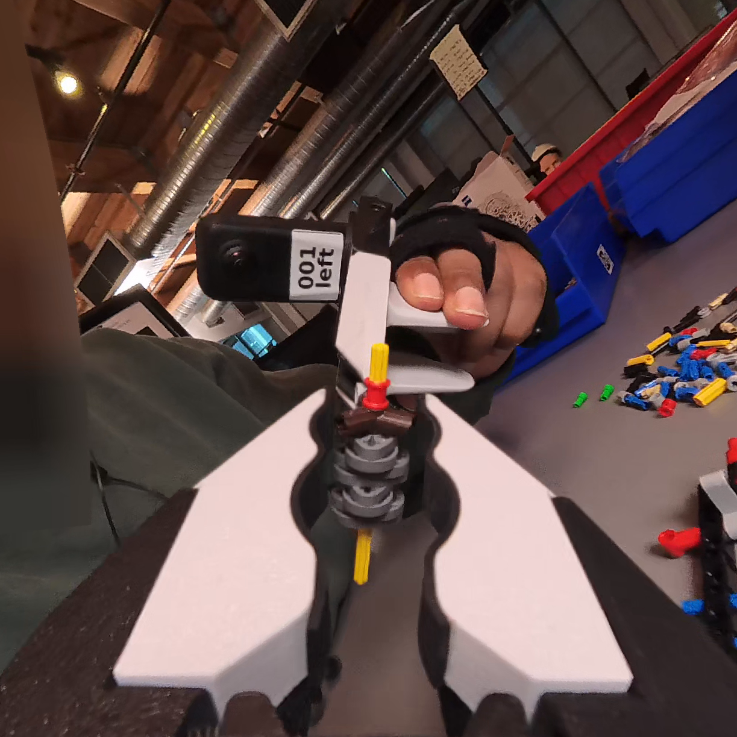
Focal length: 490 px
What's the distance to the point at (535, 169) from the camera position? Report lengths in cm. 238.4 cm
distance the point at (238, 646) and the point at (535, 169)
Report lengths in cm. 261.5 cm
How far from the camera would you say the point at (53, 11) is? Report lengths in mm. 3158 mm
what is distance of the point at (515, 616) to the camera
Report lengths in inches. 2.6 in
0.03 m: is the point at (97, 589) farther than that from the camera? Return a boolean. true
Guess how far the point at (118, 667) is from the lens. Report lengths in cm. 5.9 cm
